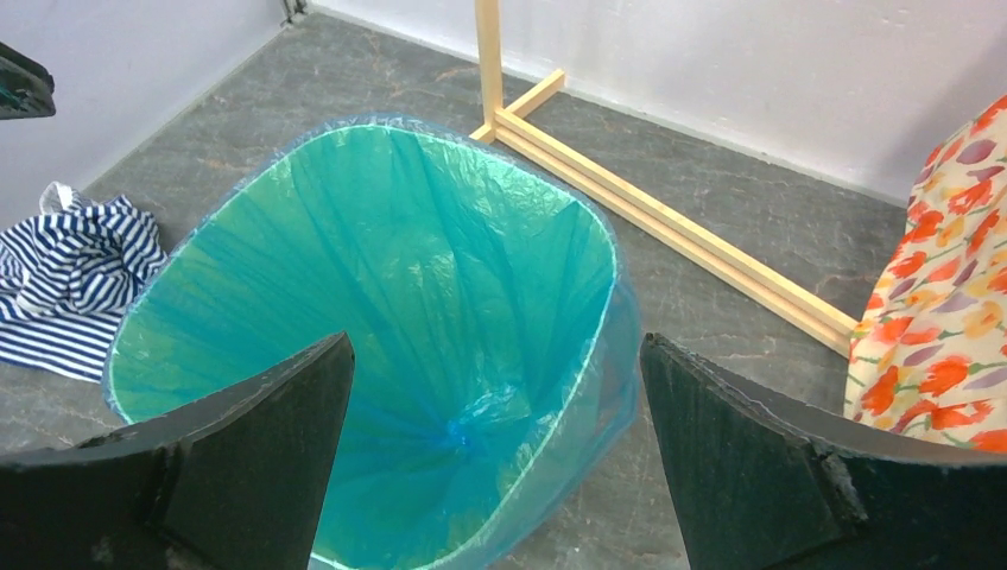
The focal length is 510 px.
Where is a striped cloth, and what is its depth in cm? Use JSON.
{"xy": [82, 254], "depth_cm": 49.8}
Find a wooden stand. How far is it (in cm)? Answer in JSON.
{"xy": [809, 314], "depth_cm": 49.9}
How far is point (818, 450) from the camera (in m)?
0.067
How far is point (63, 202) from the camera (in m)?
0.557
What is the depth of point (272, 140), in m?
0.679
